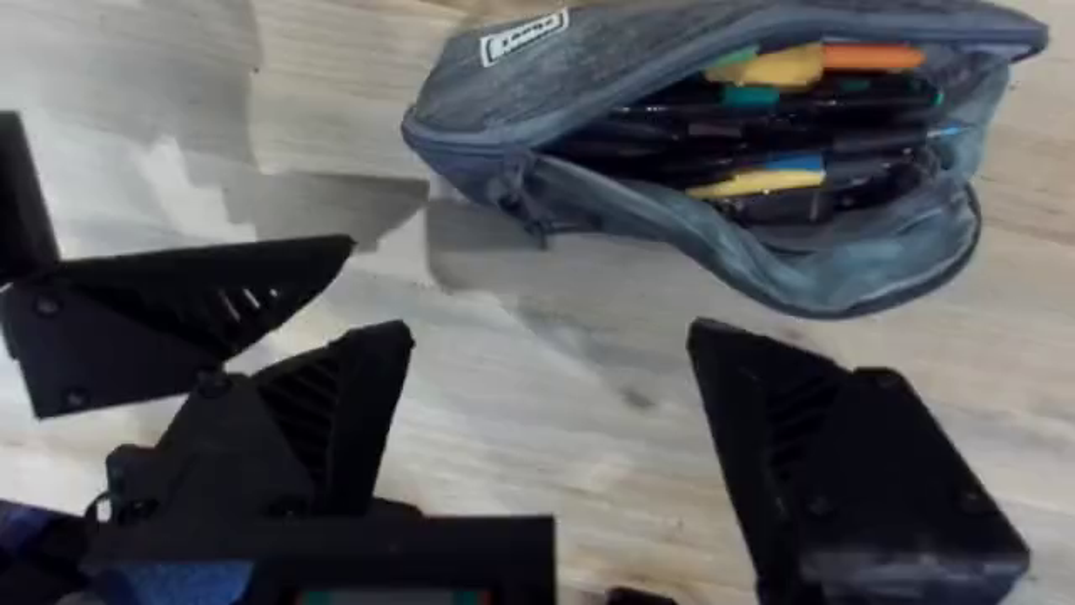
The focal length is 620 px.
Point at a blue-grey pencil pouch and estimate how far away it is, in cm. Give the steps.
Location: (706, 160)
Endpoints: (420, 159), (981, 159)
Span in the image = 981 - 420 = 561 px
Actual span ≈ 22.5 cm
Depth = focal length × actual span / span in the image = 620 × 22.5 / 561 = 24.9 cm
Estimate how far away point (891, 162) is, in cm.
25.0
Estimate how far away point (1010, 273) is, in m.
0.299
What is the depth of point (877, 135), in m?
0.242
